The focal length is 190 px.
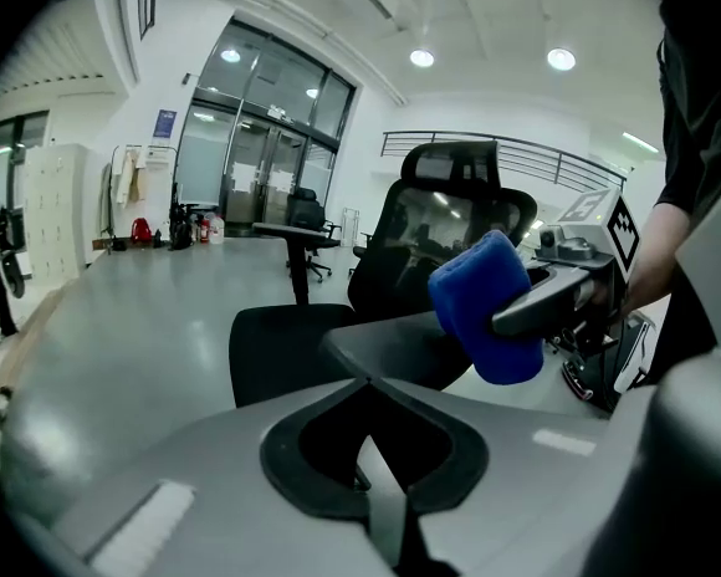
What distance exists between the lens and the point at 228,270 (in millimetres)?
2056

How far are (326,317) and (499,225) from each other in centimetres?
61.6

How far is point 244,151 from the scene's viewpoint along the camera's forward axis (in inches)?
110.18

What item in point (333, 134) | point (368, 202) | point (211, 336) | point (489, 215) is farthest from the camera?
point (368, 202)

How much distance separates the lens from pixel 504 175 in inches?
117.92

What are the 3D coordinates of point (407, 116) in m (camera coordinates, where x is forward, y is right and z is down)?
(4.050, 1.276, -4.827)

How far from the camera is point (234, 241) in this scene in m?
3.16

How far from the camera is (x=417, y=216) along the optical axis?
22.52 inches

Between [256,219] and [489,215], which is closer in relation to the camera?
[489,215]

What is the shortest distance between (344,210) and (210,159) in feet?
11.22

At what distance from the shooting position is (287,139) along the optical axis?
3.26 metres

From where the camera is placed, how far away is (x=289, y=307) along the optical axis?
2.208 feet

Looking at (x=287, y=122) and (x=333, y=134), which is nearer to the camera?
(x=287, y=122)

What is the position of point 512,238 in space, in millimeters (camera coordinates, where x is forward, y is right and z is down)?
(359, 357, -119)

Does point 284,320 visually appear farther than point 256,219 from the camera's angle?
No

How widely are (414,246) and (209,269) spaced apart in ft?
8.14

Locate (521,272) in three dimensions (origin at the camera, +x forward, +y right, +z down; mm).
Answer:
(126, 133, -13)

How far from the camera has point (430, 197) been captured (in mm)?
547

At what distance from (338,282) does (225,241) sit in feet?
8.00

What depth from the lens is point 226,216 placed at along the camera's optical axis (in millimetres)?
3162

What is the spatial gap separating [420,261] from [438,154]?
13.89 inches

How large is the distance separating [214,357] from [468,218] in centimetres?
146.8

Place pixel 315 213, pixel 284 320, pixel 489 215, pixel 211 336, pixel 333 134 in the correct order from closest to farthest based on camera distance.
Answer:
pixel 489 215 < pixel 284 320 < pixel 211 336 < pixel 315 213 < pixel 333 134
